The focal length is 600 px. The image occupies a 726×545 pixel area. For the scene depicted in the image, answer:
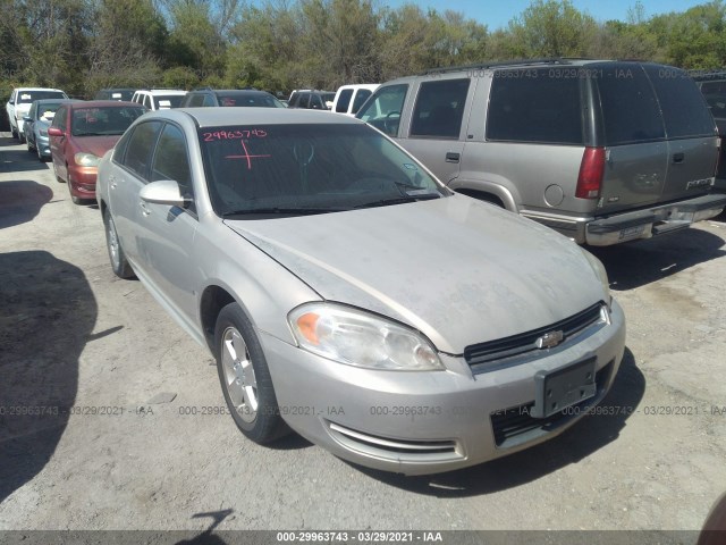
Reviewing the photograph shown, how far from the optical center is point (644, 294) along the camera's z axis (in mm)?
5242

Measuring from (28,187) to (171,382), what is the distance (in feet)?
29.7

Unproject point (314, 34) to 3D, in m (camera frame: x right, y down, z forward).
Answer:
(-2.81, -13.86, 34.78)

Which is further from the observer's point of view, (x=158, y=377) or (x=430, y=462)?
(x=158, y=377)

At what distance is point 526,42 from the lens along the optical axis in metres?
37.0

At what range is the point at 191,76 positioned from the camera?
34.8 meters

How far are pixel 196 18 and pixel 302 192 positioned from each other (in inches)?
1647

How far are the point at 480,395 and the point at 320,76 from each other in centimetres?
3433

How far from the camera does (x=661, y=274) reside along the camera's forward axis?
577 centimetres

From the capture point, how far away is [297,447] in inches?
124

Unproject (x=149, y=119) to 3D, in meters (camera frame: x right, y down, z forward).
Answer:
(-1.71, -1.22, 4.76)

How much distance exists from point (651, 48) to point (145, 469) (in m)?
43.0

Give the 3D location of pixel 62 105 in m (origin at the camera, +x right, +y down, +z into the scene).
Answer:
(-5.38, -3.00, 10.69)

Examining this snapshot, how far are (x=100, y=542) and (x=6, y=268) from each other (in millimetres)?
4644

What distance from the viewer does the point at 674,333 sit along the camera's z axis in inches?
177

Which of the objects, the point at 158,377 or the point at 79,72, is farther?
the point at 79,72

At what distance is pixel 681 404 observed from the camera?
3535mm

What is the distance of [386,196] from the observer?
3.82 meters

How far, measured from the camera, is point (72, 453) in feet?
10.4

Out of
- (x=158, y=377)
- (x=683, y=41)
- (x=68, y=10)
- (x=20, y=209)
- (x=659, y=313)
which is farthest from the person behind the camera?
(x=683, y=41)

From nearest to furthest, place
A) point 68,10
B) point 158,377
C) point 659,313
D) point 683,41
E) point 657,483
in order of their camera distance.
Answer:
point 657,483, point 158,377, point 659,313, point 68,10, point 683,41

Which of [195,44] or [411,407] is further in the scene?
[195,44]

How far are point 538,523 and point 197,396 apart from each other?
2.12 metres
